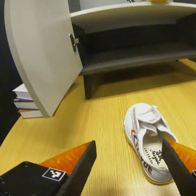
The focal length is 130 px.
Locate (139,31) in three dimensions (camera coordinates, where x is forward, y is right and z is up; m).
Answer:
(0.528, 0.184, 0.364)

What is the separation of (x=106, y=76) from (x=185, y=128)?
441 millimetres

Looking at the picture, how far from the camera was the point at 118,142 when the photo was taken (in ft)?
0.897

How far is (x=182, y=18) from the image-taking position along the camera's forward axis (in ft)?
1.250

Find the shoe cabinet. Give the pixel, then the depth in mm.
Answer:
[133,12], 333 mm

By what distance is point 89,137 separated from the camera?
314mm

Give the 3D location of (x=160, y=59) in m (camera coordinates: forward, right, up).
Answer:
(0.334, 0.179, 0.128)

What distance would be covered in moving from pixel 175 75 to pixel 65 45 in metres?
0.417

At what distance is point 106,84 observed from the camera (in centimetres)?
53.1

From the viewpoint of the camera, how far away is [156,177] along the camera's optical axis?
15.0cm

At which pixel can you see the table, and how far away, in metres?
(106, 129), 0.321 metres

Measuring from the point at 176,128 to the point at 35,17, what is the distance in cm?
38.4

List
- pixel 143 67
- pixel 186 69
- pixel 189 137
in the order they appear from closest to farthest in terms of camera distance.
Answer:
pixel 189 137 → pixel 186 69 → pixel 143 67

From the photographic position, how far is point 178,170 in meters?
0.079

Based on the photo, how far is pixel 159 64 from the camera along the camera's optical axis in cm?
56.2

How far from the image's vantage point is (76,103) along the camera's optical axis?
46.8cm

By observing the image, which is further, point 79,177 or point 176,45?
point 176,45

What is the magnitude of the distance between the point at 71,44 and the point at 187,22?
472mm

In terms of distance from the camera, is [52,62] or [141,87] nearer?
[52,62]
